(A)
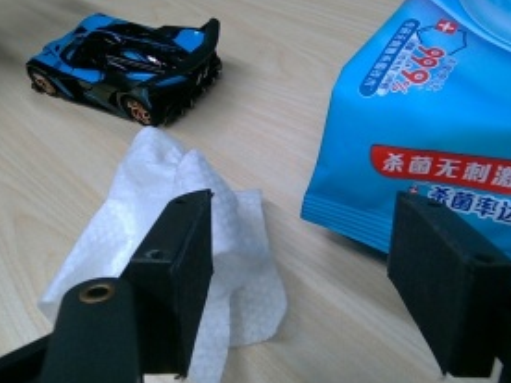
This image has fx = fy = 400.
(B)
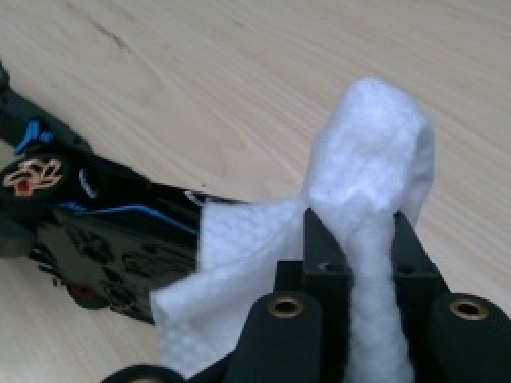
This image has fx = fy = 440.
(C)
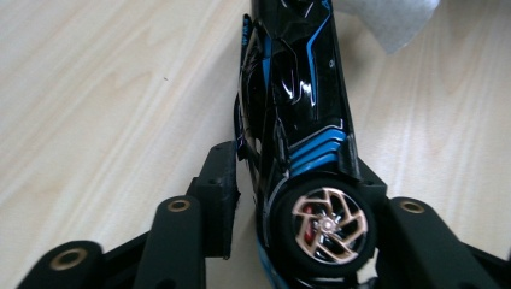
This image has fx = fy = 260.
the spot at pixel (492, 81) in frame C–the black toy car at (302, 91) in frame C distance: 14.2 centimetres
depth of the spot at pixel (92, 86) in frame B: 29.1 centimetres
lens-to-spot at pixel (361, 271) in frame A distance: 15.8 centimetres
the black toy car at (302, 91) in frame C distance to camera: 7.2 centimetres
